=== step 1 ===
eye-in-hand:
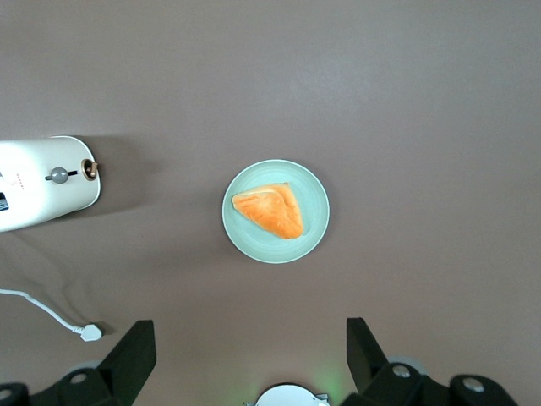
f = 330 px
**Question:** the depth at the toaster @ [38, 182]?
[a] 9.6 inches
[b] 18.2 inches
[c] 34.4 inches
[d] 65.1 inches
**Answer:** [b] 18.2 inches

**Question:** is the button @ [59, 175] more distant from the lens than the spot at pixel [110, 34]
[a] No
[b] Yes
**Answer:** [a] No

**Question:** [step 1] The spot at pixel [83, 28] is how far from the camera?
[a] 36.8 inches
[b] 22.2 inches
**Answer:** [b] 22.2 inches

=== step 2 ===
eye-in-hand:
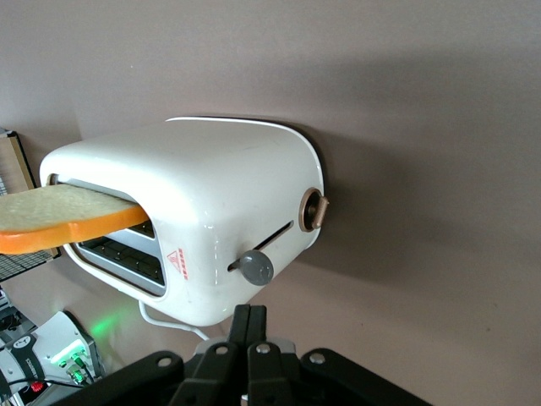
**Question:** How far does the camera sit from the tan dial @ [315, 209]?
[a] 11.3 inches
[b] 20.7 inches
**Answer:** [a] 11.3 inches

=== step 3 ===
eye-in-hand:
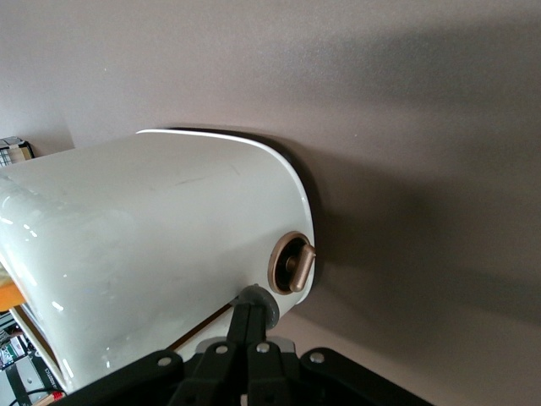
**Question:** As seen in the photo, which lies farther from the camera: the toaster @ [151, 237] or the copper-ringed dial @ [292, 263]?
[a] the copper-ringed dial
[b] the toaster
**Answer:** [a] the copper-ringed dial

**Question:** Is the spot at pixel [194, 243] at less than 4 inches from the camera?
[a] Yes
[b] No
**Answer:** [b] No

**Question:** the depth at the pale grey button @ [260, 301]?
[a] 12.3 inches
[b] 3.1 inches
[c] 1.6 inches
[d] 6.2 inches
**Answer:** [d] 6.2 inches

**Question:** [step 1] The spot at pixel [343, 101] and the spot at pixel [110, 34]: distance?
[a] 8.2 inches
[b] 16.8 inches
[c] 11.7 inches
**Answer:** [b] 16.8 inches

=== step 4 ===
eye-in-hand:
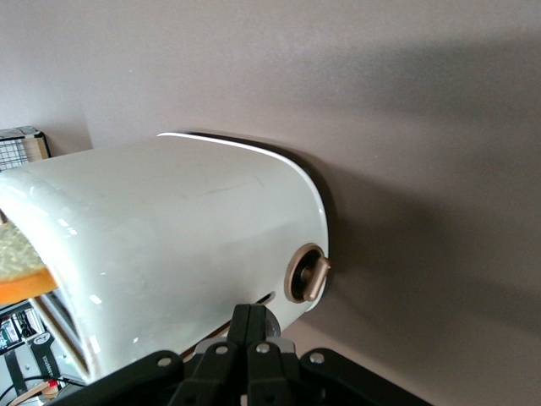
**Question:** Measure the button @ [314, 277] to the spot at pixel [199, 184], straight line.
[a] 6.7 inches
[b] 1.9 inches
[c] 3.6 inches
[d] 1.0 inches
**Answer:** [c] 3.6 inches

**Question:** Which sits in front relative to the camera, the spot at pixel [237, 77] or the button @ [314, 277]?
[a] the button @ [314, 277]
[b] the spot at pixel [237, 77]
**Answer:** [a] the button @ [314, 277]

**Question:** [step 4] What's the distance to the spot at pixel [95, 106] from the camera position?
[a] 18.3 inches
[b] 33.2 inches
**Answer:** [a] 18.3 inches

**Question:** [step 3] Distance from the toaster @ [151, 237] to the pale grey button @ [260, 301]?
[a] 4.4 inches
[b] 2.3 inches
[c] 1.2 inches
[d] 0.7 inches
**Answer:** [b] 2.3 inches

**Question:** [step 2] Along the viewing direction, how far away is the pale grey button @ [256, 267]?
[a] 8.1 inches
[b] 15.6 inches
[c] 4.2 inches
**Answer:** [a] 8.1 inches

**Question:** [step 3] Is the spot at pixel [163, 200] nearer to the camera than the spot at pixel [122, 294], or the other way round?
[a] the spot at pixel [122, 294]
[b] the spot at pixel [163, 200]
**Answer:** [a] the spot at pixel [122, 294]

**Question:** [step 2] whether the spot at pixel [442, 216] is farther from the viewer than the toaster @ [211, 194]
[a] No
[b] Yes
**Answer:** [b] Yes

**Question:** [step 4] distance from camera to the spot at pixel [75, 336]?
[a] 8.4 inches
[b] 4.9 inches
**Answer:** [a] 8.4 inches

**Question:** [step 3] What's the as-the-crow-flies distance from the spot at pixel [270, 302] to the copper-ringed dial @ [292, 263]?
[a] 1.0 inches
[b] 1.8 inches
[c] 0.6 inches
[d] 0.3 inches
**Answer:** [b] 1.8 inches

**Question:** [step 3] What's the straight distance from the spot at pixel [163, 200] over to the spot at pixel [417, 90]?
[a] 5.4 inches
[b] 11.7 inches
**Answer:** [a] 5.4 inches

